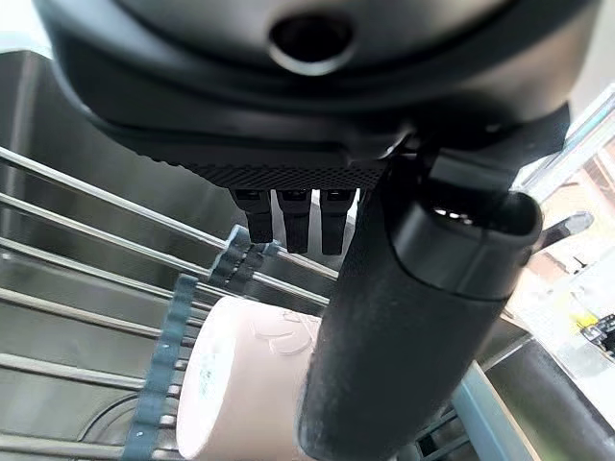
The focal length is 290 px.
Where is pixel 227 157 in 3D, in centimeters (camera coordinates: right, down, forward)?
(-2.1, -1.9, 6.5)

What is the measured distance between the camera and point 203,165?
0.244ft

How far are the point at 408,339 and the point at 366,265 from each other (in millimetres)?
18

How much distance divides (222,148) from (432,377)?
0.067 metres

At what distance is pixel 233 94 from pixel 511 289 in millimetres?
64

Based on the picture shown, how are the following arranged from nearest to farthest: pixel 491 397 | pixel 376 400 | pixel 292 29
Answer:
pixel 292 29, pixel 376 400, pixel 491 397

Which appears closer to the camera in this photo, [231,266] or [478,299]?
[478,299]

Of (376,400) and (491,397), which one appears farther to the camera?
(491,397)

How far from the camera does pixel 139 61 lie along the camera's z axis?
4.5cm

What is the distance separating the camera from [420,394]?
6.7 centimetres

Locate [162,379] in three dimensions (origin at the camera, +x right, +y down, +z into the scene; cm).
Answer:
(-9.0, 7.8, 16.5)

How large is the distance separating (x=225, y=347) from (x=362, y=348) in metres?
0.097

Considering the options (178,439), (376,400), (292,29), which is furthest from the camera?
(178,439)

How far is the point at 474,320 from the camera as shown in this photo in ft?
0.192

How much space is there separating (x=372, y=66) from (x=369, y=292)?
0.138ft

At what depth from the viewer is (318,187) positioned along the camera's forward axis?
0.095 meters

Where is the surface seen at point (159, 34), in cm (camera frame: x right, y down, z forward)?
(-2.4, -3.1, 4.3)

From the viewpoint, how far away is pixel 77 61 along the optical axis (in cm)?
4.5

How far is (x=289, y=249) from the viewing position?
0.582 ft

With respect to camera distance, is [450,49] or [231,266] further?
[231,266]

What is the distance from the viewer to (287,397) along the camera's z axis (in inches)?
5.16

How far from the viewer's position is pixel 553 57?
0.044 metres

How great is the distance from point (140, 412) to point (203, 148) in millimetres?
160
